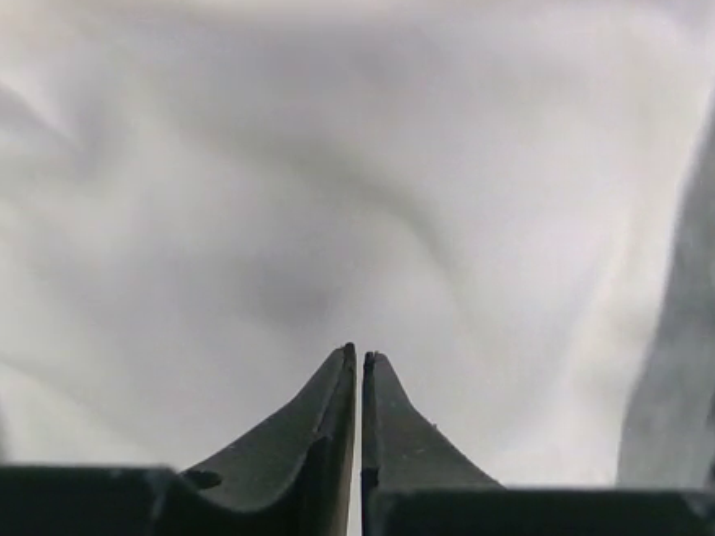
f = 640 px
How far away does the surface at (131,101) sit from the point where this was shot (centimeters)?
17.9cm or so.
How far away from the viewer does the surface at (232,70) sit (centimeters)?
Somewhere near 18.9cm.
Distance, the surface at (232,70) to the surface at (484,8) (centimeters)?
About 9.1cm, straight-line.
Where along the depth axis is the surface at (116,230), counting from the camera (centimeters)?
That's 18.9cm.
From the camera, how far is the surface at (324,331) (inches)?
Roughly 9.1in from the viewpoint.
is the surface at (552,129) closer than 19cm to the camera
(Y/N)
N
